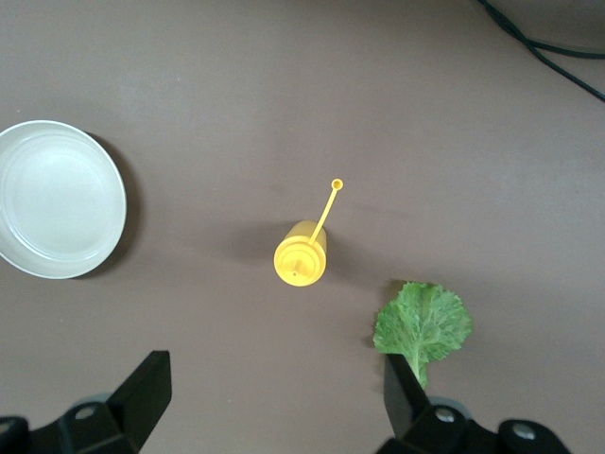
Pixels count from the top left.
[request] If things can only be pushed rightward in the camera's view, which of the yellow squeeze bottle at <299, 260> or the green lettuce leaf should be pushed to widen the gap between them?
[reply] the green lettuce leaf
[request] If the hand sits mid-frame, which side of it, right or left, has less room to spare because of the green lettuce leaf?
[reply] right
